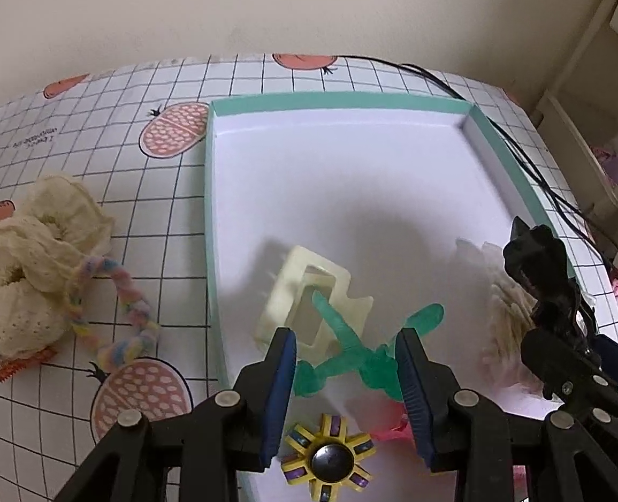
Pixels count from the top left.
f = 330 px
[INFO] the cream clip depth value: 15.2cm
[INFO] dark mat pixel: not in this picture
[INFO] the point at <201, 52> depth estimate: 33.4cm
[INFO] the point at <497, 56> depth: 33.5cm
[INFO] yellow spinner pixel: <328, 458>
